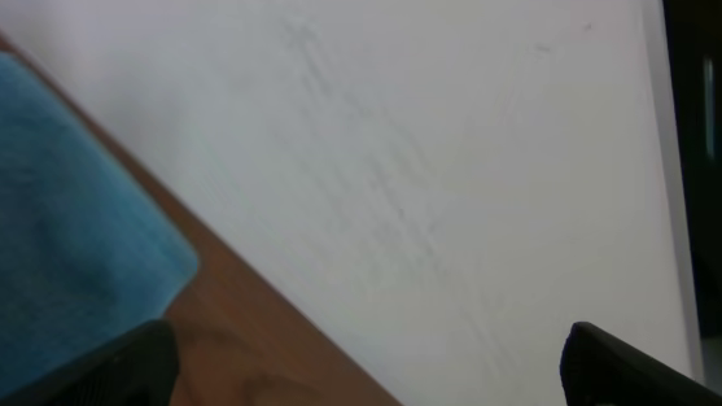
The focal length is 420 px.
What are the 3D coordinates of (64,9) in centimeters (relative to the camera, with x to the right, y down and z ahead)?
(-20.4, -13.3, 28.6)

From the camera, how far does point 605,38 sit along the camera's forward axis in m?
0.279

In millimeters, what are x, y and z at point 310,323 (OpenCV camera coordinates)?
(-55, 131, 461)

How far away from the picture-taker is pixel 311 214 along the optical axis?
39.6 cm

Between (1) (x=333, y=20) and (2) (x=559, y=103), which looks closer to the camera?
(1) (x=333, y=20)

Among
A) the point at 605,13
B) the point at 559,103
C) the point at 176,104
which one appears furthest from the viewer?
the point at 176,104

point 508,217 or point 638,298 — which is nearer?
point 508,217

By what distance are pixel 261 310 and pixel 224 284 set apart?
0.160 ft

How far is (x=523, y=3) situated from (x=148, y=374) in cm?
28.8

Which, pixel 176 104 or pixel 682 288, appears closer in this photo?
pixel 176 104

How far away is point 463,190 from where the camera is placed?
14.48 inches

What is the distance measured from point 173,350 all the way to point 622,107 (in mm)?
336

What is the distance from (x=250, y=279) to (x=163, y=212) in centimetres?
10.5

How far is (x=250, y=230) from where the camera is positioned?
16.14 inches

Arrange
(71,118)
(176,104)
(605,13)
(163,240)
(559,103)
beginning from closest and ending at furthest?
(71,118) < (163,240) < (605,13) < (559,103) < (176,104)

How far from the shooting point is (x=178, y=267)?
0.218 meters

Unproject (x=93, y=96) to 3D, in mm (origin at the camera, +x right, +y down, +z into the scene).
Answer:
(-197, -78, 309)

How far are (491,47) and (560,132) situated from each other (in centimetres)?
9.2

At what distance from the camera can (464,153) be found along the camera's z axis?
0.344 meters

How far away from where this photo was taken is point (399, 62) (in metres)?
0.300

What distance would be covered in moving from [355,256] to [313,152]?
0.125m

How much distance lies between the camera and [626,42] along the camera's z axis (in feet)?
0.917

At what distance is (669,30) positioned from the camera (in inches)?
11.19
